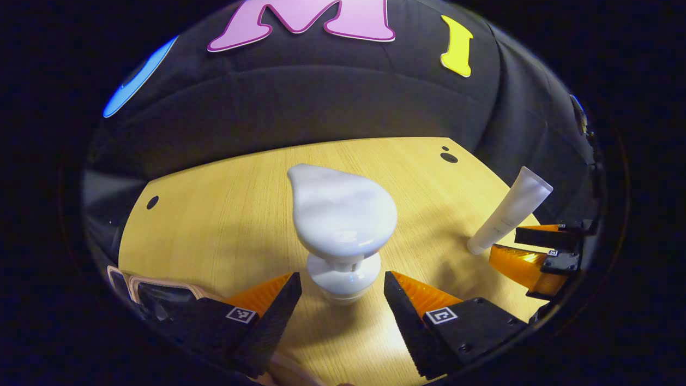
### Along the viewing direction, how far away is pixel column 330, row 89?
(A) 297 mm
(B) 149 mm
(A) 297 mm

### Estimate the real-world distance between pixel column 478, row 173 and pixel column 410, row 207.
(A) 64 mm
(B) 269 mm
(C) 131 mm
(B) 269 mm

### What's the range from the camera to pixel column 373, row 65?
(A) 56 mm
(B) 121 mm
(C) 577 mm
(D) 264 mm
(D) 264 mm

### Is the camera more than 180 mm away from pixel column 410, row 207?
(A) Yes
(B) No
(A) Yes

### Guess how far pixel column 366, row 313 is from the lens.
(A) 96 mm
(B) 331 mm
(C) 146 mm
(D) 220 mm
(C) 146 mm

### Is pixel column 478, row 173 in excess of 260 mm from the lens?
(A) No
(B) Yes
(B) Yes

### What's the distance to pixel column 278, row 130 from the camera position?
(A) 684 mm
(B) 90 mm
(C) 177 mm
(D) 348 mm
(D) 348 mm

